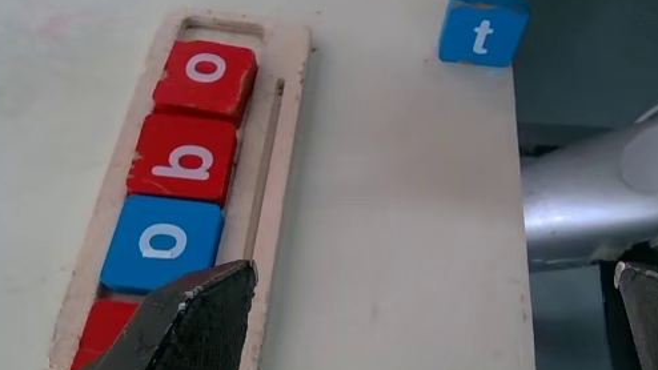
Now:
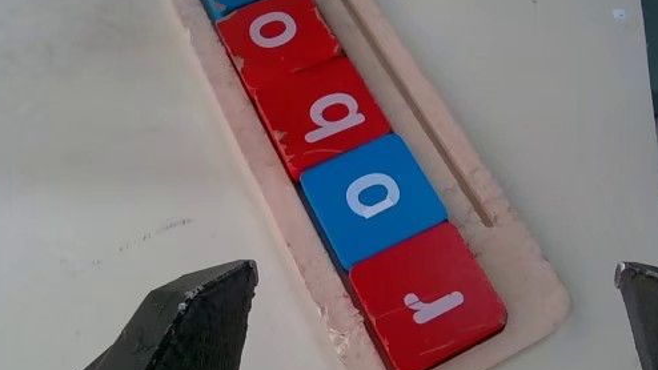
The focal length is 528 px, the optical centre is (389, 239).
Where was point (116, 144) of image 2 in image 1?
[54, 172]
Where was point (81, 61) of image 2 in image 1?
[22, 98]
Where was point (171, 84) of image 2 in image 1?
[105, 120]
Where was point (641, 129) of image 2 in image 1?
[505, 165]
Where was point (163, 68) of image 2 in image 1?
[98, 106]
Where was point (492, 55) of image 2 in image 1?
[386, 101]
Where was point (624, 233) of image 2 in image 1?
[487, 248]
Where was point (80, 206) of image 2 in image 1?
[20, 226]
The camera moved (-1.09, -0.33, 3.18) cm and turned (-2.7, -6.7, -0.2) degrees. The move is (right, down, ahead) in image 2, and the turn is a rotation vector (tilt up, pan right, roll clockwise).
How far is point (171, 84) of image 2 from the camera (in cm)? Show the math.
Same point in image 1: (105, 120)
Lens distortion: small
With the camera's turn undone = (105, 120) rotated by (2.7, 6.7, 0.2) degrees = (178, 100)
Parallax in y = 100 - 84 = 16 px
Pixels from centre = 100 - 239 = -139 px
Depth = (focal length · move down - pixels from centre · move ahead) / parallax = (528 · (-0.33) - (-139) · 3.18) / 16 = (-174.24 - (-442.02)) / 16 = 267.78 / 16 = 16.7 cm
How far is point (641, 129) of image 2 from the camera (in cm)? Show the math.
Same point in image 1: (505, 165)
Lens distortion: small
With the camera's turn undone = (505, 165) rotated by (2.7, 6.7, 0.2) degrees = (573, 137)
Parallax in x = 573 - 641 = -68 px
Pixels from centre = 573 - 389 = 184 px
Depth = (focal length · move right - pixels from centre · move ahead) / parallax = (528 · (-1.09) - 184 · 3.18) / (-68) = (-575.52 - 585.12) / (-68) = -1160.64 / (-68) = 17.1 cm
